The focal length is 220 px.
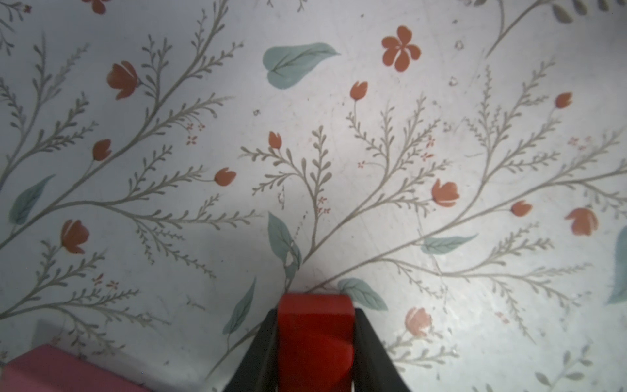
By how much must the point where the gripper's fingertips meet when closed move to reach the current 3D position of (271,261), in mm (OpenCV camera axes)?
(-19, -23, 3)

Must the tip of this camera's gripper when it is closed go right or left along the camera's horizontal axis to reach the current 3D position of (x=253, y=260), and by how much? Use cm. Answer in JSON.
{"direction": "left", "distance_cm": 2.7}

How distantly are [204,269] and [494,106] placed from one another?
14.2 centimetres

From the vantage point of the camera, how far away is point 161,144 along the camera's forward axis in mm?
101

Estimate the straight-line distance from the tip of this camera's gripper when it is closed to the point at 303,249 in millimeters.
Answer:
29

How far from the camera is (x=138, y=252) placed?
103mm

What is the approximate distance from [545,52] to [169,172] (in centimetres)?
16.8

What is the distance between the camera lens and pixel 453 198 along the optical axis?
0.093 m

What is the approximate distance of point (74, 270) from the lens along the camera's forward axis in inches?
4.16

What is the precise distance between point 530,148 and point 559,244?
0.039m

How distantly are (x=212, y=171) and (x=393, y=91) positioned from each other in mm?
87

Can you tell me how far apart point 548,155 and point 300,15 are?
11.8cm

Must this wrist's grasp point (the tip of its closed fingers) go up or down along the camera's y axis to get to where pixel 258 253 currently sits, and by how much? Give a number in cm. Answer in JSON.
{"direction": "up", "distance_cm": 2.6}

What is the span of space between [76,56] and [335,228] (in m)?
0.144

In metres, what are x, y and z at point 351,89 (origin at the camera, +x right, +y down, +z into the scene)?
(0.017, -0.043, 0.095)

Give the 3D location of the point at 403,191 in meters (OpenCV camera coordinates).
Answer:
(0.039, -0.002, 0.094)

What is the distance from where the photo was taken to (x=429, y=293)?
9.4 centimetres

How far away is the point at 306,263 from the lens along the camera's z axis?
97mm

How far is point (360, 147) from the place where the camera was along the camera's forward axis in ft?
0.312

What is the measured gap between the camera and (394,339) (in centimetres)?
9.6

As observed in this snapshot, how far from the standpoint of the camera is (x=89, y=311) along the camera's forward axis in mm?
105

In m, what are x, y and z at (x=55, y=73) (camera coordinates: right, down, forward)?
(-0.123, -0.055, 0.104)
